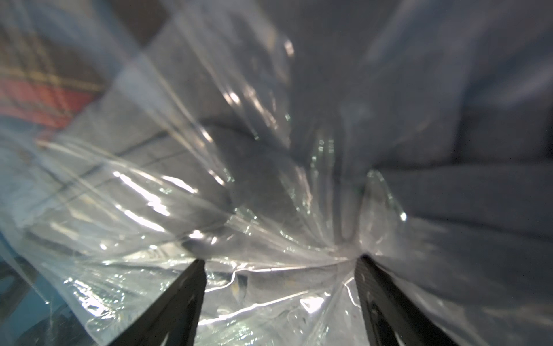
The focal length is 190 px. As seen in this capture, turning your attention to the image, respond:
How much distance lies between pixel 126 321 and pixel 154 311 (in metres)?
0.114

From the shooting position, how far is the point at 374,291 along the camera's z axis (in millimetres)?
79

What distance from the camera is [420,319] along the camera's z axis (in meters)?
0.061

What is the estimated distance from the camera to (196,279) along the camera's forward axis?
0.289 feet

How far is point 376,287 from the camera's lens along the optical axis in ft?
0.254

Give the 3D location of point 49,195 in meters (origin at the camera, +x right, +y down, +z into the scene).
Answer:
(-0.096, 0.010, 0.082)

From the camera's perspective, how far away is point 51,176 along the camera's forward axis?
0.259ft

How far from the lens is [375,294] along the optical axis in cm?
7.9

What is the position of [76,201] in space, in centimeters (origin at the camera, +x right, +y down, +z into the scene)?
(-8.3, 1.2, 8.1)

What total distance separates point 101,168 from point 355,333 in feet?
0.517

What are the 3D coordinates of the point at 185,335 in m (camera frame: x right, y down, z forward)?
(-0.037, 0.065, 0.082)

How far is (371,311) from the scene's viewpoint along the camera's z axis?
84 millimetres

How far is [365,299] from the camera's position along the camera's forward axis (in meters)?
0.087

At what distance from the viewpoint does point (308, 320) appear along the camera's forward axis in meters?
0.128
